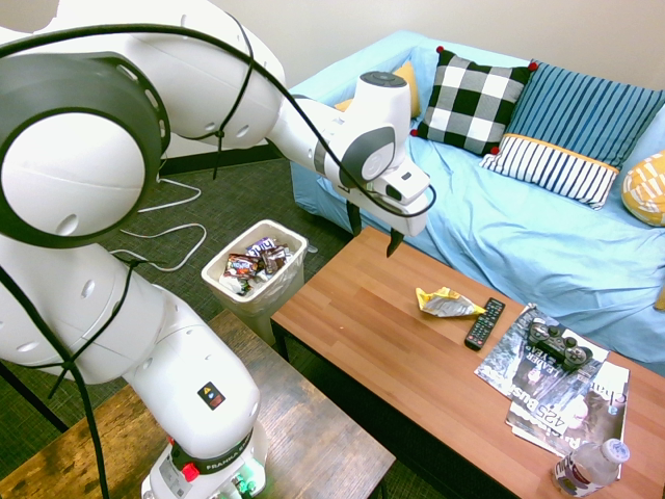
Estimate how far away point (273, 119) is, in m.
0.376
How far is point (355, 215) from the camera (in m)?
0.806
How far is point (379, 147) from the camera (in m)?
0.549
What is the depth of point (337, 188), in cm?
78.8
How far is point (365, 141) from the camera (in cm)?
53.9
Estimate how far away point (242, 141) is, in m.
0.381
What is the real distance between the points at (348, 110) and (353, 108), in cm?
0.8
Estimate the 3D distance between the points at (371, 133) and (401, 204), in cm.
15.5
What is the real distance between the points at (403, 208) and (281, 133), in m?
0.234
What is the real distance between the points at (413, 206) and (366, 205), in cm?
11.2
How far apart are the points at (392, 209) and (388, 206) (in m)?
0.010
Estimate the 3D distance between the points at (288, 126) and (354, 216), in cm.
27.8
